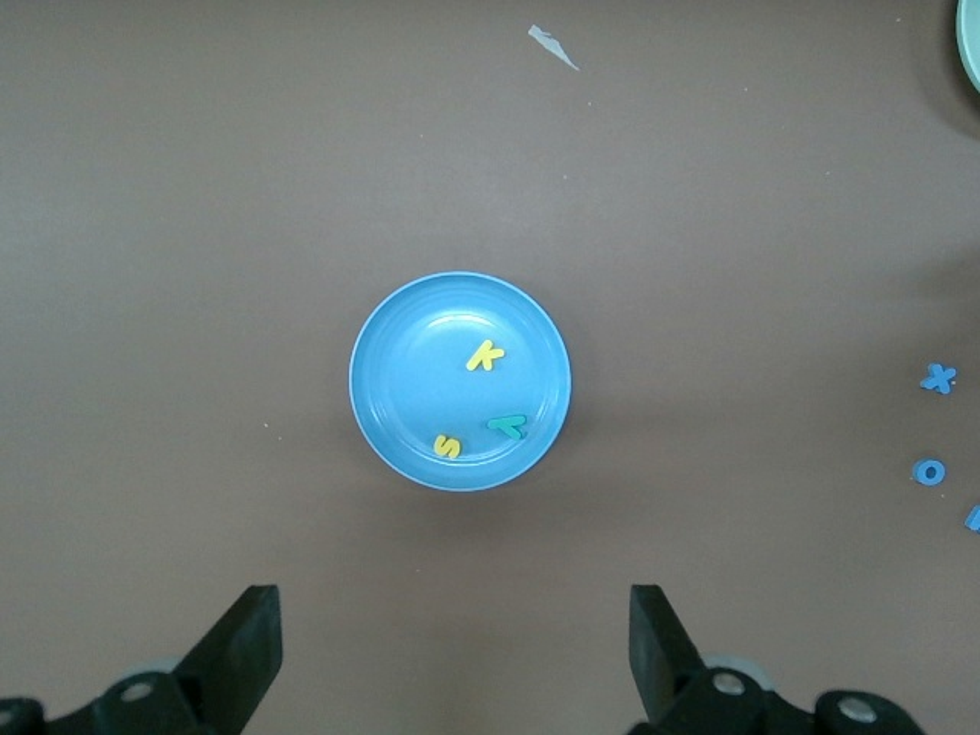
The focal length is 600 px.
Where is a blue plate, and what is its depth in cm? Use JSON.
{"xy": [461, 374], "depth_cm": 54.5}
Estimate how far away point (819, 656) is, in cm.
57.9
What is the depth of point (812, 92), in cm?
50.9
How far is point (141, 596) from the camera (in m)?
0.589
